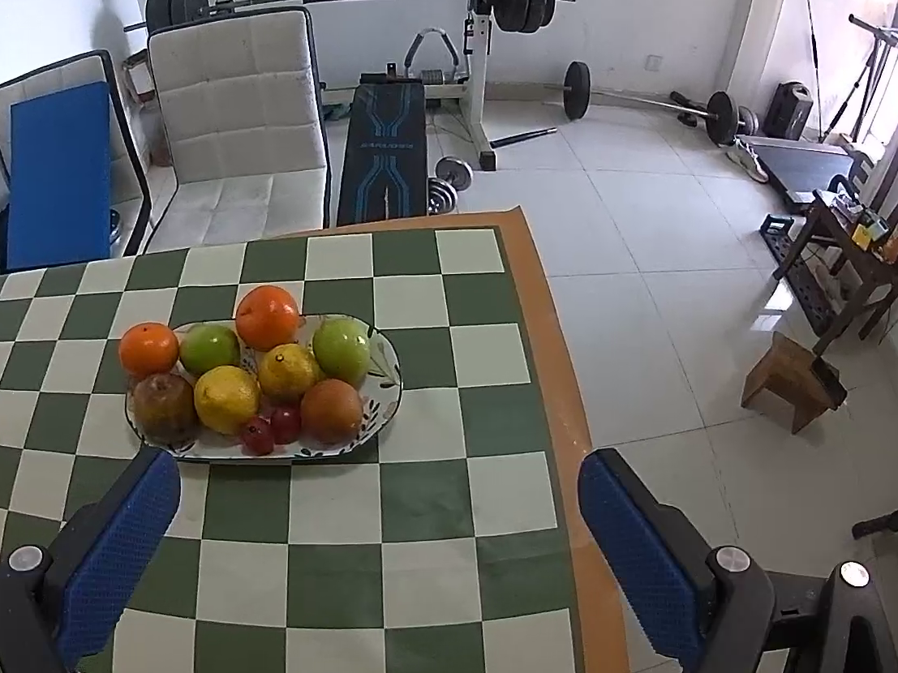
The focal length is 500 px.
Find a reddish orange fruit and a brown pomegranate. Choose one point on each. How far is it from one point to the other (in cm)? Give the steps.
Reddish orange fruit: at (332, 409), depth ~ 41.3 cm
Brown pomegranate: at (167, 406), depth ~ 41.4 cm
Gap across the image ~ 14.9 cm
Depth gap = 41.4 - 41.3 = 0.1 cm
Straight-line distance = sqrt(gap across the image**2 + depth gap**2) = sqrt(14.9**2 + 0.1**2) = 14.9 cm
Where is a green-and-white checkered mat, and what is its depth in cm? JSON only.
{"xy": [316, 571], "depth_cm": 37.8}
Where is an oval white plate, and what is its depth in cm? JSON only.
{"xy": [391, 388], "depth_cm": 46.1}
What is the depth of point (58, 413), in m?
0.475
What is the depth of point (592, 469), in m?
0.103
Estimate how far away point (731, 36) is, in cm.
187.6
